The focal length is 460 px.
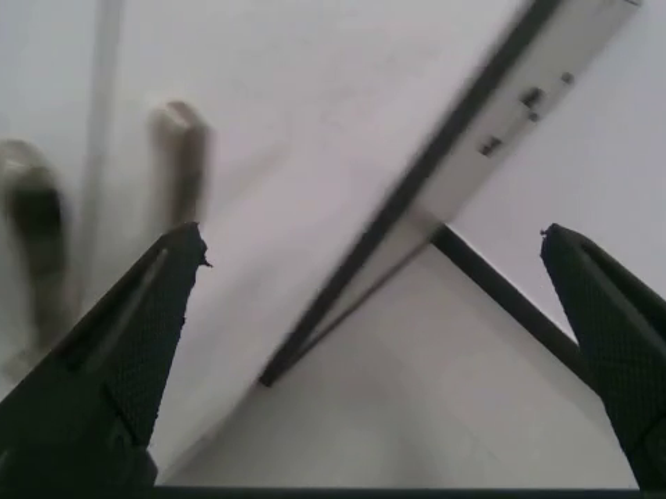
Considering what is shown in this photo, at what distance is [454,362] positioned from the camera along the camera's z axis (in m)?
1.006

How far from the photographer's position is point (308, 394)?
829mm

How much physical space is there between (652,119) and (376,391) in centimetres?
73.5

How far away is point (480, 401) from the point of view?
97.6 cm

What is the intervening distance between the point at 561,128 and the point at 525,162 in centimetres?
10.0

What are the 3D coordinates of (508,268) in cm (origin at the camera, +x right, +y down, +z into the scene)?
(42.9, 4.6, 110.4)

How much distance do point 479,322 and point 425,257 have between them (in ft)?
0.679

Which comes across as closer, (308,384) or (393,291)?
(308,384)

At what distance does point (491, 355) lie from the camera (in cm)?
106.1

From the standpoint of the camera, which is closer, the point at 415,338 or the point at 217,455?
the point at 217,455

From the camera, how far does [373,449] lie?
0.818 meters

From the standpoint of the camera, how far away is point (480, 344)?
106.6cm

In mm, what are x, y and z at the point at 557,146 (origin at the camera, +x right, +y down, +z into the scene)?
(470, -217, 944)

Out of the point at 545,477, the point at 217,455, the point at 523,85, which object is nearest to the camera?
the point at 523,85

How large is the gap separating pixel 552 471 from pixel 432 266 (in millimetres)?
523

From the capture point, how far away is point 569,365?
1.128 metres

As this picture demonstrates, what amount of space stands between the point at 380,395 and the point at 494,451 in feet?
0.894

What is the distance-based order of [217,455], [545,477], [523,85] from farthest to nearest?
[545,477], [217,455], [523,85]

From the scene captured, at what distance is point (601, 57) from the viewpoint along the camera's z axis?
2.765 ft

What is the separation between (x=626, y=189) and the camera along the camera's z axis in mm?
903

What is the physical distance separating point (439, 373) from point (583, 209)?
1.536 ft

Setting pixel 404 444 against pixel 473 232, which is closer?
pixel 404 444

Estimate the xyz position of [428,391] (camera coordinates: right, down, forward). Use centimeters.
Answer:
(19.7, 29.5, 93.5)
